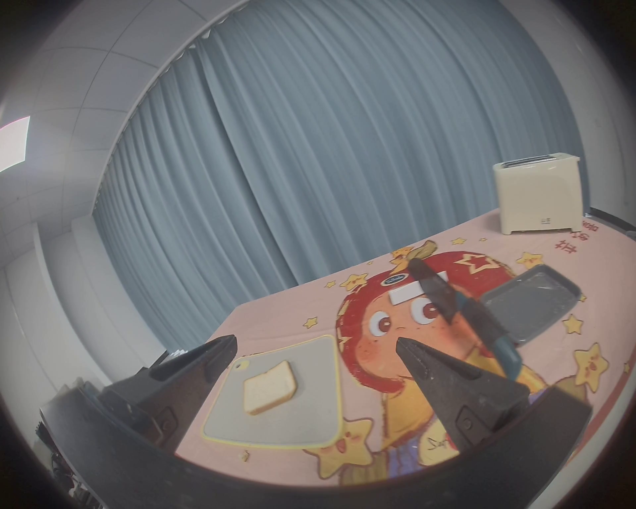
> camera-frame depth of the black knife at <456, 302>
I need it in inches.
7.0
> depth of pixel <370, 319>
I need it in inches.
12.0
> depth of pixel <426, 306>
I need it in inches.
10.3
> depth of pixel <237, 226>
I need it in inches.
43.2
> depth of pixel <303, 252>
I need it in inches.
43.6
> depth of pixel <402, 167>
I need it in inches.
32.7
